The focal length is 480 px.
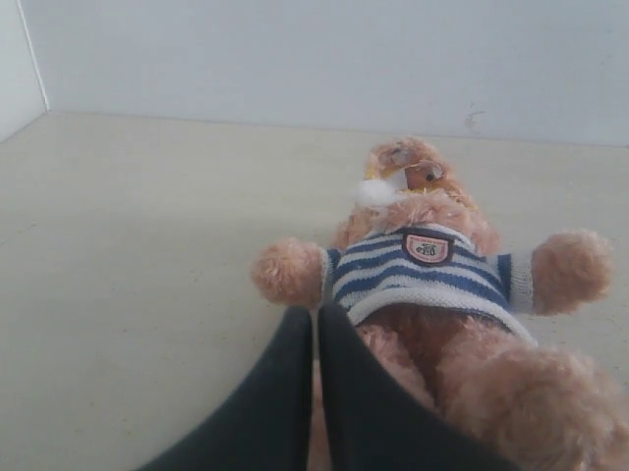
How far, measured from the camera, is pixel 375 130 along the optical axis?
64.5 cm

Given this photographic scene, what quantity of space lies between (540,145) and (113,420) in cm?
58.0

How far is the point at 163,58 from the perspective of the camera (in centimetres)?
61.7

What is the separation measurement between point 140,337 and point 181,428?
0.267ft

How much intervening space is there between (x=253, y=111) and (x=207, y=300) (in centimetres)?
34.3

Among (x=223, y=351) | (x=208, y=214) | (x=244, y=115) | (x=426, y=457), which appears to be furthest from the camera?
(x=244, y=115)

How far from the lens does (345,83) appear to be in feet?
2.011

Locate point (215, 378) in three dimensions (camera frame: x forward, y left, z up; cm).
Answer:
(31.4, 6.3, -10.7)

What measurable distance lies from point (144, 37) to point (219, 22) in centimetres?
9.9

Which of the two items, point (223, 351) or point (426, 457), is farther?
point (223, 351)

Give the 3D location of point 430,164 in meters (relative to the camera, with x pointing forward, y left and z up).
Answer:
(0.379, -0.093, 0.039)

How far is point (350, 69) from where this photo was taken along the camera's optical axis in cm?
60.1

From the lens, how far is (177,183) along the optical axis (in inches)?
20.55

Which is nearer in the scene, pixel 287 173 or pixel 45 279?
pixel 45 279

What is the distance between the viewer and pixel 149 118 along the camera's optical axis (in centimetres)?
66.7

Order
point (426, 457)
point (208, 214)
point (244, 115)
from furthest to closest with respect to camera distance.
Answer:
point (244, 115), point (208, 214), point (426, 457)

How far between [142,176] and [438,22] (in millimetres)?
376

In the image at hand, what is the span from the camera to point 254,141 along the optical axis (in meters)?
0.618

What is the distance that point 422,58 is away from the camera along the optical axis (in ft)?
1.917

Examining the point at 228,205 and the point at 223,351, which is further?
the point at 228,205

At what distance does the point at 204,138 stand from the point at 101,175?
0.458 ft

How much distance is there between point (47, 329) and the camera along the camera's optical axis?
344mm

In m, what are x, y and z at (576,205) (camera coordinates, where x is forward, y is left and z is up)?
(0.514, -0.277, 0.009)
